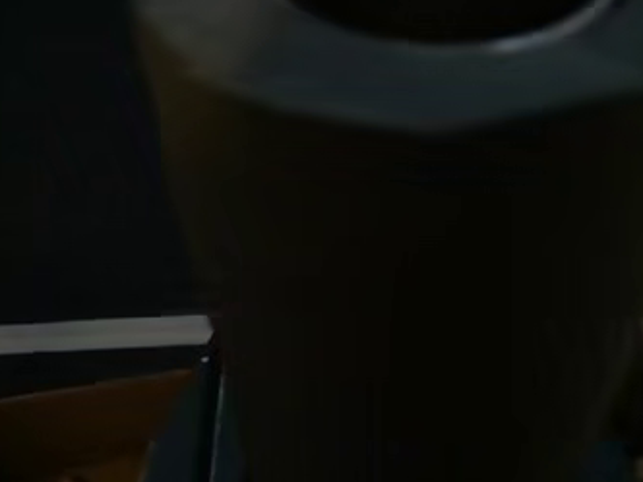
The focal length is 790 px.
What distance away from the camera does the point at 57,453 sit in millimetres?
722

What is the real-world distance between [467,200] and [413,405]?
0.051 ft

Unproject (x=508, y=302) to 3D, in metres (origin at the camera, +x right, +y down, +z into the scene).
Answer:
(0.010, 0.003, 0.042)

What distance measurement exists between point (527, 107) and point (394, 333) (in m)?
0.015

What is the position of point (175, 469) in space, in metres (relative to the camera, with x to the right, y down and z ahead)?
(-0.013, 0.020, 0.071)

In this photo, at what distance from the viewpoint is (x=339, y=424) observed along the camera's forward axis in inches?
2.07

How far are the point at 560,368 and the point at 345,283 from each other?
14mm

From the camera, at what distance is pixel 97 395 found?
658 mm

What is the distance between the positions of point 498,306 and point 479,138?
0.010 m

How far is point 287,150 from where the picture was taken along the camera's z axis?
0.042m

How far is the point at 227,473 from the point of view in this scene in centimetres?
7.0

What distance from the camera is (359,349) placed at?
46 mm

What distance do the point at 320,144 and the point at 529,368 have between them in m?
0.018

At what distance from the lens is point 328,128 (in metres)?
0.040

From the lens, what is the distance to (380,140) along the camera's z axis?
38mm

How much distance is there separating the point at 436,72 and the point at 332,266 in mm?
12

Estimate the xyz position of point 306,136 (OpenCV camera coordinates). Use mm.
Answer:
(-1, -5, 41)

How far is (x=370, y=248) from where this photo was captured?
4.2cm
